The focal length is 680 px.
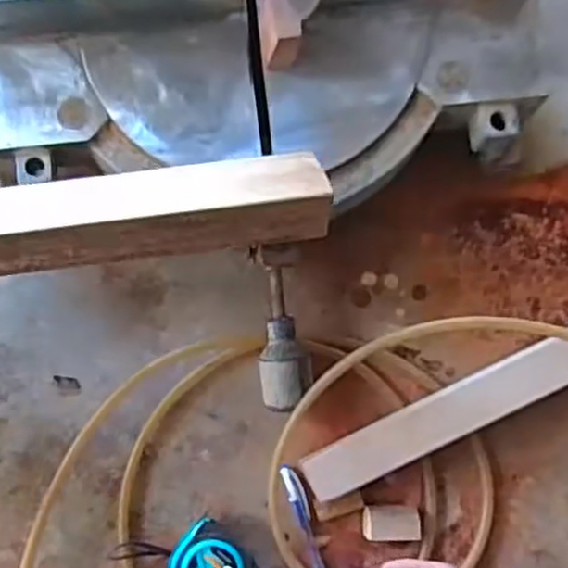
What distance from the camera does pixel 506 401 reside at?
58.4cm

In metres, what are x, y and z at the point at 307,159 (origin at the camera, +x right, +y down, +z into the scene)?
(0.012, -0.086, 0.512)

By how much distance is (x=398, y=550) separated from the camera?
0.567 meters

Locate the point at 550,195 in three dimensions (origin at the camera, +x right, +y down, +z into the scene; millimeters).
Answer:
(226, -73, 653)

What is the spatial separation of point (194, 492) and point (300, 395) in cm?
12.4

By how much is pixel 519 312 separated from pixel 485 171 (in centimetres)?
12.7

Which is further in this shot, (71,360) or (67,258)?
(71,360)

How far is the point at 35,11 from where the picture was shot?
1.704ft

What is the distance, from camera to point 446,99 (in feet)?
1.892

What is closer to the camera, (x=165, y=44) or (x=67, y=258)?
(x=67, y=258)

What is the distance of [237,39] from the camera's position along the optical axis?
560mm

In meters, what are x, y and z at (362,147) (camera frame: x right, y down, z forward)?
(0.055, -0.101, 0.555)

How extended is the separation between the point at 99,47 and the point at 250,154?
14.6 centimetres

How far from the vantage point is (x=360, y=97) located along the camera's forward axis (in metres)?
0.565

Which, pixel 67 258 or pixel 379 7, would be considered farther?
pixel 379 7

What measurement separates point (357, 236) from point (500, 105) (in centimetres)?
14.6

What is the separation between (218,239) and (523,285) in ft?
0.935

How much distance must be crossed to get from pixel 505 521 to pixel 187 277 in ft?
1.110

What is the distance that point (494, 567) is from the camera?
1.898 feet

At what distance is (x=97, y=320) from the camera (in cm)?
57.5

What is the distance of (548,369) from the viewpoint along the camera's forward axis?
0.583 meters
